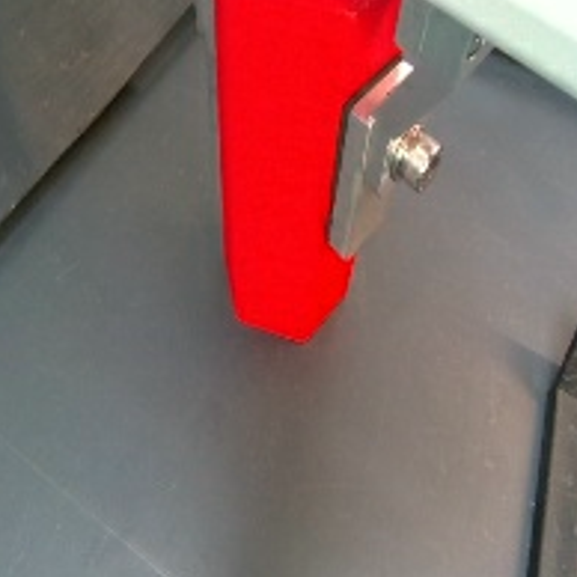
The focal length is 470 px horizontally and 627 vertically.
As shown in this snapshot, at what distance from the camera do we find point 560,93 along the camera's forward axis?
10.00 inches

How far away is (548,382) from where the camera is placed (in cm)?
17.9

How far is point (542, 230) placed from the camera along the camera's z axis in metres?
0.211

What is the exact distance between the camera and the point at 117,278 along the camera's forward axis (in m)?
0.180

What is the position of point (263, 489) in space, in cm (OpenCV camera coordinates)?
(-0.8, 4.9, 15.2)

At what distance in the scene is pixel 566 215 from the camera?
216 millimetres

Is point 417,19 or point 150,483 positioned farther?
point 150,483

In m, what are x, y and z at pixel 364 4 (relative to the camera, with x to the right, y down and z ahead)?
(0.016, -0.046, 0.100)

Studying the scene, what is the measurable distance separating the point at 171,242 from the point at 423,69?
4.66 inches

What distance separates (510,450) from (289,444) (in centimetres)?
7.6

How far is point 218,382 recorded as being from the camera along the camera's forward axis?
0.546 ft

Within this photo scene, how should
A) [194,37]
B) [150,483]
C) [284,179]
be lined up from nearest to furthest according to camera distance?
[284,179]
[150,483]
[194,37]

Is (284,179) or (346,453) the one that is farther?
(346,453)

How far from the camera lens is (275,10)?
0.101 metres

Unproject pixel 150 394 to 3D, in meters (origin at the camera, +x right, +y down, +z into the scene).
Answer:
(-0.048, 0.028, 0.162)

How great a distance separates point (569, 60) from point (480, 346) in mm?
128

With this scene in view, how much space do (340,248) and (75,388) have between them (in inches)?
3.91

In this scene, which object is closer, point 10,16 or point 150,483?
point 150,483

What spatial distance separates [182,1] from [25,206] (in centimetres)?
11.7

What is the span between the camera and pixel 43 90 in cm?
18.7

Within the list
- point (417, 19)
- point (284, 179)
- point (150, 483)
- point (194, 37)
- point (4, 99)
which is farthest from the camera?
point (194, 37)

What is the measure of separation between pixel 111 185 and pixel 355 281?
0.110 m

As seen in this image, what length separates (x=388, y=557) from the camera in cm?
14.8
